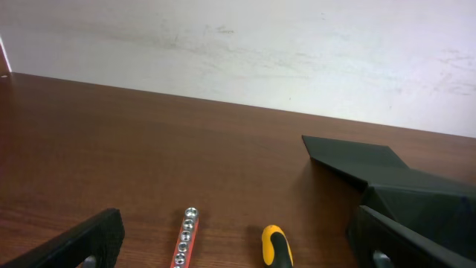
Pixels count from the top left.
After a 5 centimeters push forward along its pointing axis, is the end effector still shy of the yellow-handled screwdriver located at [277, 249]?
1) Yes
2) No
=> 1
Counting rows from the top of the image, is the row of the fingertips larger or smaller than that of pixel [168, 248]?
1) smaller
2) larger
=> 1
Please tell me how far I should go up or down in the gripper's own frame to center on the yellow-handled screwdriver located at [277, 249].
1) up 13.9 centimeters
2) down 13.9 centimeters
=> 2
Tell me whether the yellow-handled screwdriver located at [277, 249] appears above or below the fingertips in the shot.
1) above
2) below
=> 2
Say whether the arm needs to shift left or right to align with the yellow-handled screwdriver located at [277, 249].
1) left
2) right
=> 2
